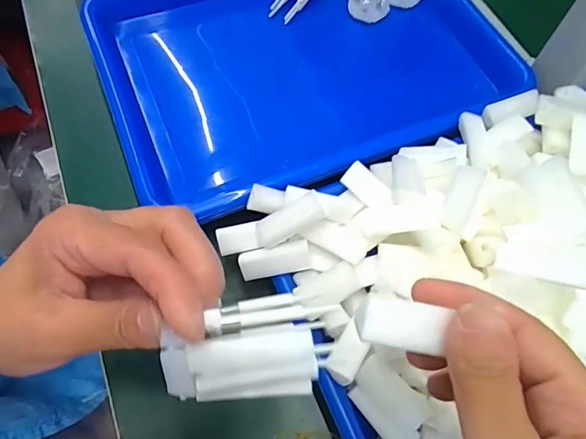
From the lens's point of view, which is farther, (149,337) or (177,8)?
(177,8)

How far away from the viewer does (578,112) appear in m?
0.309

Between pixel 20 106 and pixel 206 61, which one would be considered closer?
pixel 206 61

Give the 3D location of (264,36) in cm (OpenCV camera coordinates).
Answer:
(-3.0, -19.6, 47.8)

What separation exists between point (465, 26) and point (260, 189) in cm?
29.7

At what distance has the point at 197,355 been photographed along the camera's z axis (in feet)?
0.524

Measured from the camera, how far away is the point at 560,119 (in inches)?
12.52

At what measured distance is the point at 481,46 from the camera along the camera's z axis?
45.1 cm

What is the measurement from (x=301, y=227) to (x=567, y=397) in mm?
175

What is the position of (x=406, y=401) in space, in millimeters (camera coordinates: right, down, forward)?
(71, 115, 282)

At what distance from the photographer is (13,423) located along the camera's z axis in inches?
9.22

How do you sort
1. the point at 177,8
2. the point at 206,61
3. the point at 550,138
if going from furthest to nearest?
the point at 206,61, the point at 177,8, the point at 550,138

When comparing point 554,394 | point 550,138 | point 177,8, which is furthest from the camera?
point 177,8

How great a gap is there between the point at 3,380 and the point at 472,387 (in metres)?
0.256

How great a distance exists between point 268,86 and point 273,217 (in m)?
0.283

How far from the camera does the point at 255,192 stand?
0.988ft

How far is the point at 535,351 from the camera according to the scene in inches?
6.02

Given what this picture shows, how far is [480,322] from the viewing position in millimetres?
154

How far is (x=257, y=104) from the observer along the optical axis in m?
0.534

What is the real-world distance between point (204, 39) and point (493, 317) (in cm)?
41.2

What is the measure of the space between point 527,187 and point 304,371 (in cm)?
18.5

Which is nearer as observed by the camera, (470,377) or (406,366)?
(470,377)

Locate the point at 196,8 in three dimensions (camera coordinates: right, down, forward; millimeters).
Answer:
(-93, -204, 432)
